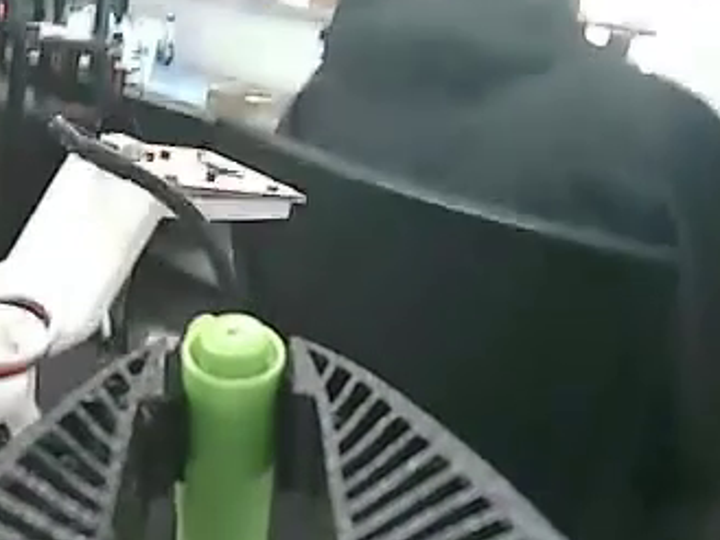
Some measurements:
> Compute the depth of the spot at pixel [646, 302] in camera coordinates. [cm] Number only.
79.8
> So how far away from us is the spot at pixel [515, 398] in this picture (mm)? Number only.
828
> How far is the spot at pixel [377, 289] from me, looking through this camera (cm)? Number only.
85.7
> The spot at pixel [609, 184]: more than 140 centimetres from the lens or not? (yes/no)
no
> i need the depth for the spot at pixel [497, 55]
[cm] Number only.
88.0
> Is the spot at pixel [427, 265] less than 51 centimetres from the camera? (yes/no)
no
